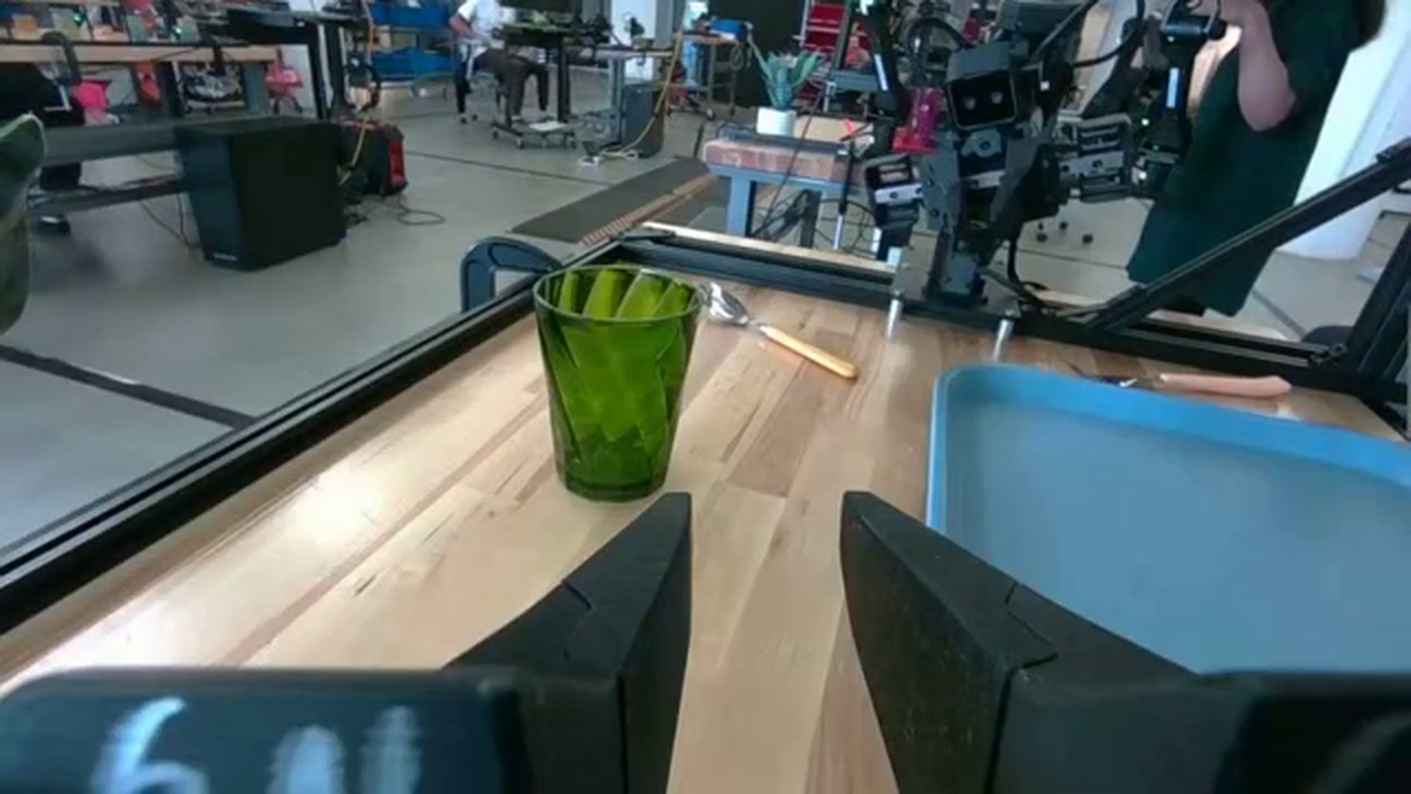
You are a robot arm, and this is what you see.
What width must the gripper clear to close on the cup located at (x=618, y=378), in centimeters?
7.4 centimeters
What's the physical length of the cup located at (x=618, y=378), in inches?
5.4 inches
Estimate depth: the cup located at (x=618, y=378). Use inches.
14.5 inches
